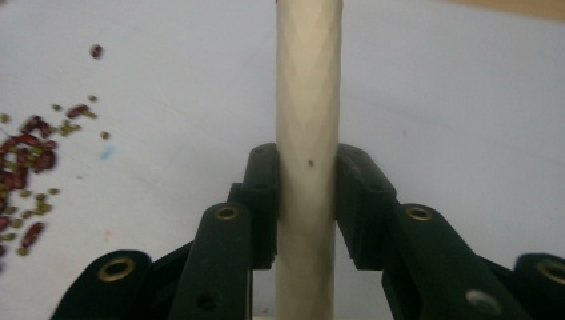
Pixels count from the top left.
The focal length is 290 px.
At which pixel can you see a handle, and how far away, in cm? [307, 80], 9 cm
